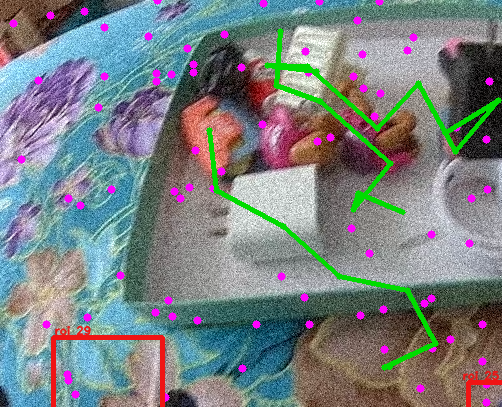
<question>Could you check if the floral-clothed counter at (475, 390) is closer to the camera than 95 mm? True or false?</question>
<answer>False</answer>
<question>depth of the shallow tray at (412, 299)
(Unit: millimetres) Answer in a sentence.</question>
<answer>Looking through the camera, the shallow tray at (412, 299) is about 146 mm away.</answer>
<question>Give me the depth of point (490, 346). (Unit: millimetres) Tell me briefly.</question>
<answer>Point (490, 346) sits 137 mm from the camera.</answer>
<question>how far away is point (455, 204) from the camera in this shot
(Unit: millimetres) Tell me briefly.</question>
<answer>The distance from the camera to point (455, 204) is 181 mm.</answer>
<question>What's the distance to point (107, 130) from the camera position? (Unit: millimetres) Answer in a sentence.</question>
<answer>From where the picture was taken, point (107, 130) is about 322 mm away.</answer>
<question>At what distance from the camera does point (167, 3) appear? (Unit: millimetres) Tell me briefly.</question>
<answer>From the lens, point (167, 3) is about 435 mm away.</answer>
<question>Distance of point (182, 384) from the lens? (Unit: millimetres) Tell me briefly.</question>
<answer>The photo places point (182, 384) at a depth of 172 mm.</answer>
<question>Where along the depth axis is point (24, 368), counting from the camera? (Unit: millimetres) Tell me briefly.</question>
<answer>Point (24, 368) sits 208 mm from the camera.</answer>
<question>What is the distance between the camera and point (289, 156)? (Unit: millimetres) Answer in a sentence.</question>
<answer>From the look of it, point (289, 156) is 198 mm from the camera.</answer>
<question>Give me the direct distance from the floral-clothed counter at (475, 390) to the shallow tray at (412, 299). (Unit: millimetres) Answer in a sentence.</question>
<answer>Taking depth into account, the floral-clothed counter at (475, 390) and the shallow tray at (412, 299) are 48 mm apart.</answer>
